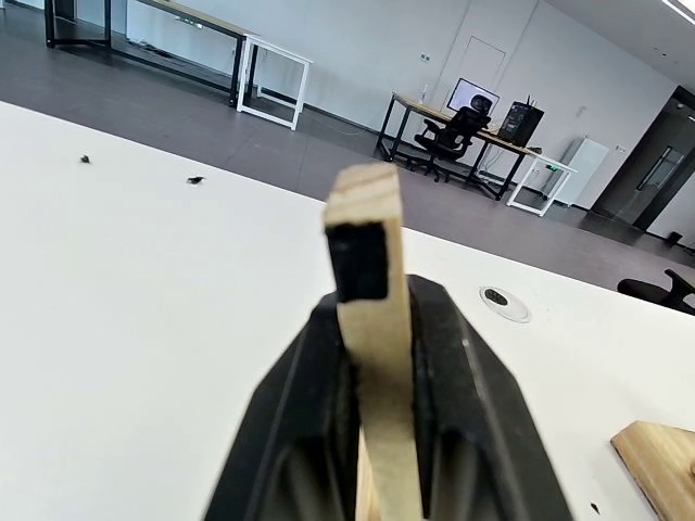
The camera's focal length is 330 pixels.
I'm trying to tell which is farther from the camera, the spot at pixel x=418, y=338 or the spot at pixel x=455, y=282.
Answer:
My answer is the spot at pixel x=455, y=282.
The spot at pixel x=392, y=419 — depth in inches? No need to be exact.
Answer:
Depth: 3 inches.
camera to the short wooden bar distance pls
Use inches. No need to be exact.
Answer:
The short wooden bar sits about 2 inches away.
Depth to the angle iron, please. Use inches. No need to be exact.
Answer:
I can't spot any angle iron.
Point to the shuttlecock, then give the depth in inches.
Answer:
I can't see the shuttlecock here.
